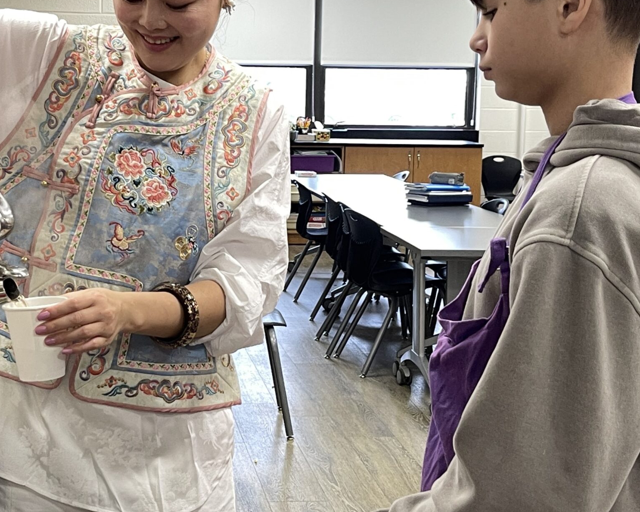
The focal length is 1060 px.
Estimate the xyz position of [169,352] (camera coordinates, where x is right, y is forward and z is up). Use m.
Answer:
(-0.21, 1.47, -0.14)

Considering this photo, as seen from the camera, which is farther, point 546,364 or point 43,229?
point 43,229

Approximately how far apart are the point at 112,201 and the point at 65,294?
146 millimetres

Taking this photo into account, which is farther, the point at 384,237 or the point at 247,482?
the point at 384,237

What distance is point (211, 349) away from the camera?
1491mm

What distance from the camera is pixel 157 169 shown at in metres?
1.46

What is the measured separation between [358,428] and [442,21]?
258 inches

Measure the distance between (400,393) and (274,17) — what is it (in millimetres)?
5815

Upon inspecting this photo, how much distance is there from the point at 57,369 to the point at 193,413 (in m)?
0.24

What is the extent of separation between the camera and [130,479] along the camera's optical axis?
4.70 ft

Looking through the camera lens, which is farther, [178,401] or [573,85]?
[178,401]

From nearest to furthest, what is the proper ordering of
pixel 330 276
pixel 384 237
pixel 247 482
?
pixel 247 482
pixel 384 237
pixel 330 276

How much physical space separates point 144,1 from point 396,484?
2.79 meters

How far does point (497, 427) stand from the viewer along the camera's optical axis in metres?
0.95

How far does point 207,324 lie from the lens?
4.72ft

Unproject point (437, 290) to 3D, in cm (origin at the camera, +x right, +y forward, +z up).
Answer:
(75, 676, -22)

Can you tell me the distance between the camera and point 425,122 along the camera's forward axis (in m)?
10.7

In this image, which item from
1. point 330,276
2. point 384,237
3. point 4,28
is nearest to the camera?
point 4,28

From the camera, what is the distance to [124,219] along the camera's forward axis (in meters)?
1.43

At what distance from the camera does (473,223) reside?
5547 mm

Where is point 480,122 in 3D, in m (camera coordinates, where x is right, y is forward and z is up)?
(1.58, 10.47, 1.32)

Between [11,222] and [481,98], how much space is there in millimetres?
9530

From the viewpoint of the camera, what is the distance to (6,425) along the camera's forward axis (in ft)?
4.77
